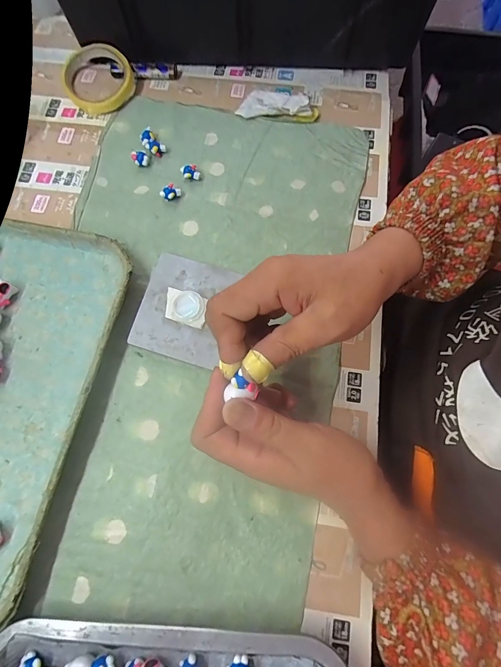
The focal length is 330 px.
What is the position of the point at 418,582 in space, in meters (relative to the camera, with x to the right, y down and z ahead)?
(0.107, 0.158, 0.211)

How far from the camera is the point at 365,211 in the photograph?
0.359 meters

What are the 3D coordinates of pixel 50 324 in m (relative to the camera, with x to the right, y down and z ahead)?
(-0.191, -0.008, 0.317)

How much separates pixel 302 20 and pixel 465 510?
49.4 centimetres

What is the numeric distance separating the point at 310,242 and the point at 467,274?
0.146m

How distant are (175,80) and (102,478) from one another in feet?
1.483

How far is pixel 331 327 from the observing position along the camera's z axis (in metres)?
0.206

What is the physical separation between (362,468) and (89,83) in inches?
20.38

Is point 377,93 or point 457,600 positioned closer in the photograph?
point 457,600

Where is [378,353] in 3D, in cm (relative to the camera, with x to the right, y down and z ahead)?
(12.1, 1.9, 31.3)

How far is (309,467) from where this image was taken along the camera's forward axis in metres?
0.214

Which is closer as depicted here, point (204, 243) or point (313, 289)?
point (313, 289)

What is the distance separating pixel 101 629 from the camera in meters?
0.235

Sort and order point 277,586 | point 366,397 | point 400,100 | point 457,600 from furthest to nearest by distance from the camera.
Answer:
1. point 400,100
2. point 366,397
3. point 277,586
4. point 457,600

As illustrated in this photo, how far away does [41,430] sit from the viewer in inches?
11.41

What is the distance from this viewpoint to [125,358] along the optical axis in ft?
1.025

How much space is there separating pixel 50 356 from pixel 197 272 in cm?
15.8

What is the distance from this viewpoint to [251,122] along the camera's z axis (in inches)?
15.21

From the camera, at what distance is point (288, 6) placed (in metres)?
0.352

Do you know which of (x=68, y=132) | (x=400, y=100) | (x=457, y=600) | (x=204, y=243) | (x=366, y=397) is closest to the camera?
(x=457, y=600)

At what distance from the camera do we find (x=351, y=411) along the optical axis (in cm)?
29.8

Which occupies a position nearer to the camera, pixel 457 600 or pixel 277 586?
pixel 457 600

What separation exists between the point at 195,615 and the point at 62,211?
39.6cm
